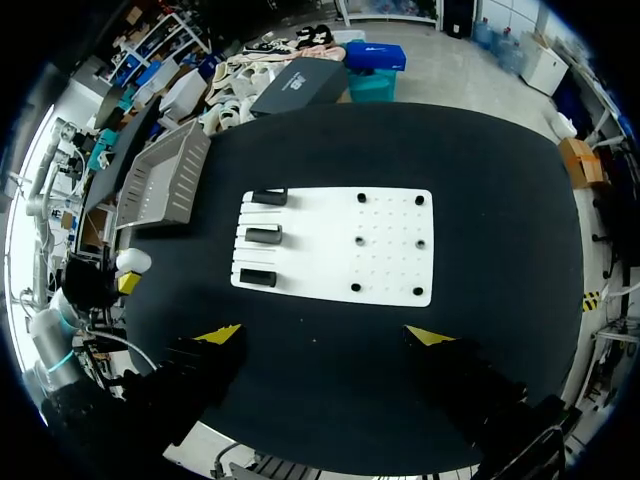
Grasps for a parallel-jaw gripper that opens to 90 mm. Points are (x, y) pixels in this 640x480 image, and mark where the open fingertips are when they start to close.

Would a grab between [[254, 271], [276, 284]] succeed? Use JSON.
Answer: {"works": false, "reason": "too_narrow"}

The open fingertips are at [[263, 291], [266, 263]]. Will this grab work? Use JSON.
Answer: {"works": true}

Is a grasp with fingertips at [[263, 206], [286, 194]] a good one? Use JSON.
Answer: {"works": false, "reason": "too_narrow"}

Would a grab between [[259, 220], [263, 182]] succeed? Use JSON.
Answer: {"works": true}

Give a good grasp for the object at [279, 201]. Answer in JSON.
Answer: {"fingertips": [[272, 213], [276, 188]]}

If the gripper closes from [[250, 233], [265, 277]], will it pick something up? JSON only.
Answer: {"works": false, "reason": "blocked"}

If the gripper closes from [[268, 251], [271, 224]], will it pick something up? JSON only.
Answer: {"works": true}

